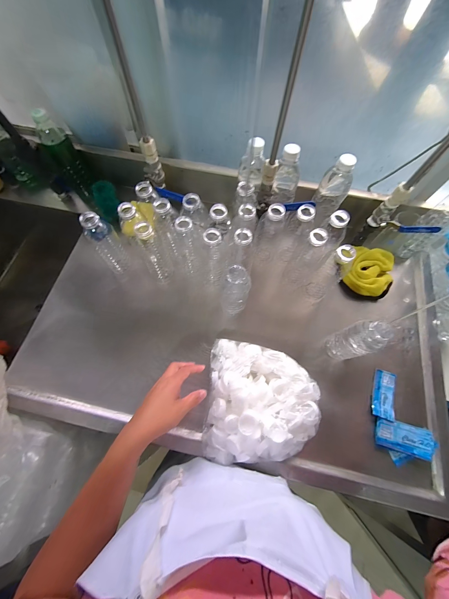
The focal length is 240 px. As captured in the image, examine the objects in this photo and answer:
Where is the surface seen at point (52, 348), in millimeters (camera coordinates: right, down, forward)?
(-391, 111, 554)

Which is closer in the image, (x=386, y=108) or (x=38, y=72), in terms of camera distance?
(x=38, y=72)

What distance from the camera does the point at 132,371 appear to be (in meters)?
0.54

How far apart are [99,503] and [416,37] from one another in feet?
5.22

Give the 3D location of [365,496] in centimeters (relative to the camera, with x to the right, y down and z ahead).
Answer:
(25.3, 35.3, 43.7)

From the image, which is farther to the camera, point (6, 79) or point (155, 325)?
point (6, 79)

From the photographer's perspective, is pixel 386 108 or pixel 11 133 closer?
pixel 11 133

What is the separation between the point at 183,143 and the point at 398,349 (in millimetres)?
743

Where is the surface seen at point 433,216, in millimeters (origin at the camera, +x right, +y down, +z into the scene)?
(445, -178, 520)

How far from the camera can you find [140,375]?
0.53 metres

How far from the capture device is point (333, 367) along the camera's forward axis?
20.75 inches

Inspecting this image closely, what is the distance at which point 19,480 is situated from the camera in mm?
398

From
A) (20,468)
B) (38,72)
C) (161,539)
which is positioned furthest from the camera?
(38,72)

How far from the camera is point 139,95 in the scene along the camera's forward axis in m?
0.58

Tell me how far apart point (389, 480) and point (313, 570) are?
37.0 cm

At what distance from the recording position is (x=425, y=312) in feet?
1.85

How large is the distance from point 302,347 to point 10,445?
55.6 centimetres

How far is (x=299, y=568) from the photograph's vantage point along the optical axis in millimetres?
190

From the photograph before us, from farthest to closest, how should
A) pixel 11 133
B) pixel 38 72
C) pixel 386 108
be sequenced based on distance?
pixel 386 108
pixel 38 72
pixel 11 133

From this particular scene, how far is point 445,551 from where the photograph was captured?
246mm

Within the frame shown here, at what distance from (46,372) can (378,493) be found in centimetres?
69.9

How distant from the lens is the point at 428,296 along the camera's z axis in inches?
23.25

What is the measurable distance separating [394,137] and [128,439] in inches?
58.41
